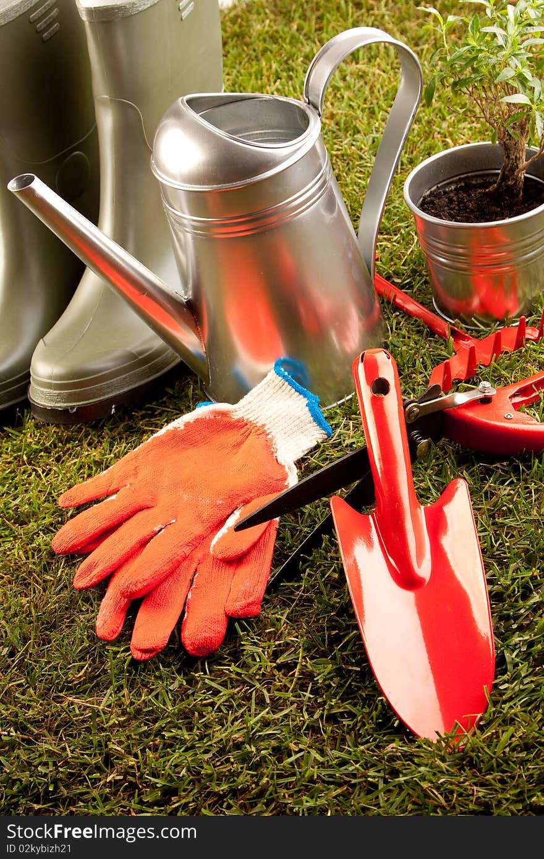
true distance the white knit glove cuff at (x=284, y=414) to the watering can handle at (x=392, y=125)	240mm
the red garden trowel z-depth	782mm
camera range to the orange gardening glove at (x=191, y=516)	865mm
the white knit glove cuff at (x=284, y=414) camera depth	917mm
